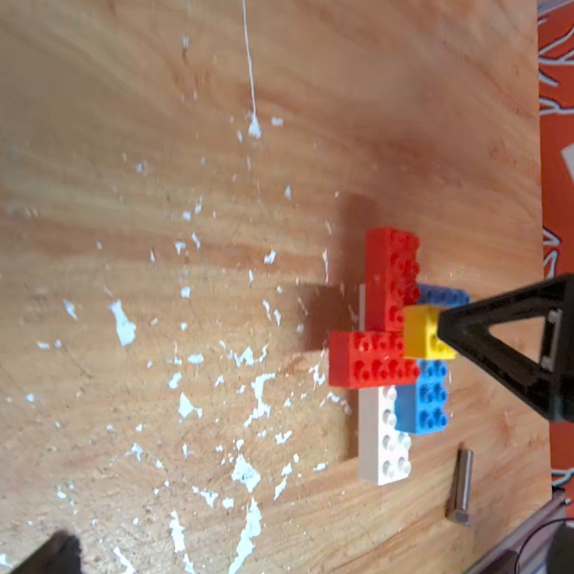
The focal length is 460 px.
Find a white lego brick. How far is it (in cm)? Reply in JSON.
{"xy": [384, 444], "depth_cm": 32.2}
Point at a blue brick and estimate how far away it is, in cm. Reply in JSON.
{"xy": [420, 399], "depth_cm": 32.4}
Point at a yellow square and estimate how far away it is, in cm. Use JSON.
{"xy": [425, 345], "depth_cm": 30.4}
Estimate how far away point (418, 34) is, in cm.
43.0
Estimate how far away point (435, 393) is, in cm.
33.4
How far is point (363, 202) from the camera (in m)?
0.358
